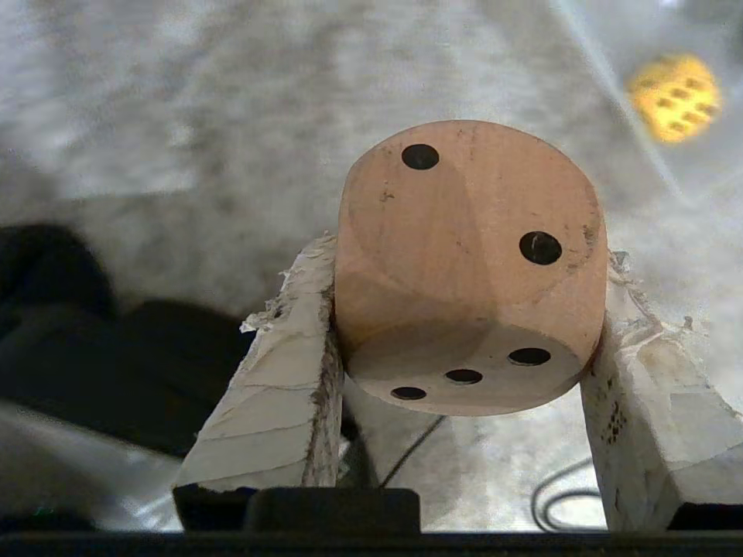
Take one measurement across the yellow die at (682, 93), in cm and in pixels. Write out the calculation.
Actual span ≈ 5.7 cm
Endpoints: (641, 116), (713, 78)
Span in pixels = √((713 - 641)² + (116 - 78)²) = 81 px
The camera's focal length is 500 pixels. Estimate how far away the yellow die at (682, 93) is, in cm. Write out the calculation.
Distance = focal length · actual span / span in pixels = 500 · 5.7 / 81 = 35.2 cm
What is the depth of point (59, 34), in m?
0.379
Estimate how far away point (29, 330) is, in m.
0.281
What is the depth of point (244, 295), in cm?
50.0
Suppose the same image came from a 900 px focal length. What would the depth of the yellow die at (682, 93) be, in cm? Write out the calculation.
Distance = focal length · actual span / span in pixels = 900 · 5.7 / 81 = 63.3 cm
